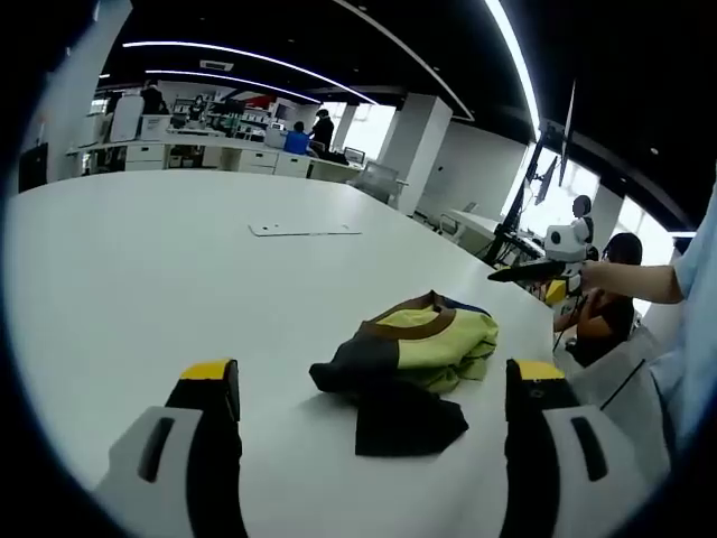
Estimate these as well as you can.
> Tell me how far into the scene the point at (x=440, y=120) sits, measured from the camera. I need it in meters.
About 3.813 m
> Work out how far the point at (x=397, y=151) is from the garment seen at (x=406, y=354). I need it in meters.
About 4.558 m
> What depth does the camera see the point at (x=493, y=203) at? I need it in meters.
About 4.224 m
